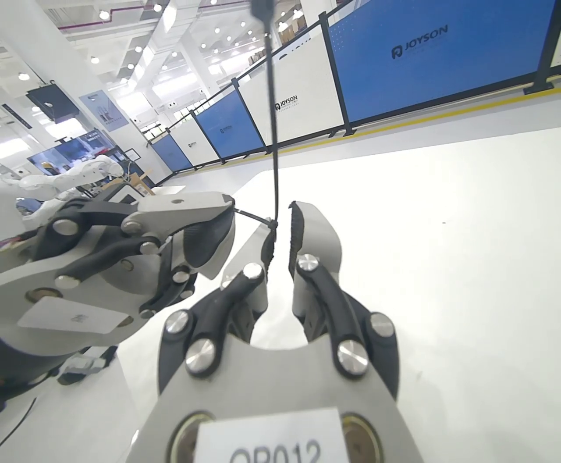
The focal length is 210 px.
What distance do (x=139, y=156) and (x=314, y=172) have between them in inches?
191.02

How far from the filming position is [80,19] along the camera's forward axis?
360.1cm

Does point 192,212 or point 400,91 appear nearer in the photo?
point 192,212

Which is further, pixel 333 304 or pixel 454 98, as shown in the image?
pixel 454 98

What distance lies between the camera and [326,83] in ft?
6.84

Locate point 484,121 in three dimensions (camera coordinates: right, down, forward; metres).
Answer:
(1.423, -0.712, 1.396)

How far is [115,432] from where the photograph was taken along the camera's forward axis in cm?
94.8

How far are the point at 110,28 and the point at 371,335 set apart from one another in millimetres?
6519

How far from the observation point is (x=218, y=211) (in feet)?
0.36

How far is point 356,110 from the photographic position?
212.2 centimetres

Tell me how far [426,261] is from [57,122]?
5385mm

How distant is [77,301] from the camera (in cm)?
9.7

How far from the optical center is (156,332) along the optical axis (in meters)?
0.31

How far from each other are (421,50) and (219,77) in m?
4.87

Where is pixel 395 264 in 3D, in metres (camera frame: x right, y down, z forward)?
(0.134, 0.051, 0.236)

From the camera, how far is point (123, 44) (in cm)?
428.0

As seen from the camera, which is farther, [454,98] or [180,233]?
[454,98]

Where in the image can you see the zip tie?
[272,131]
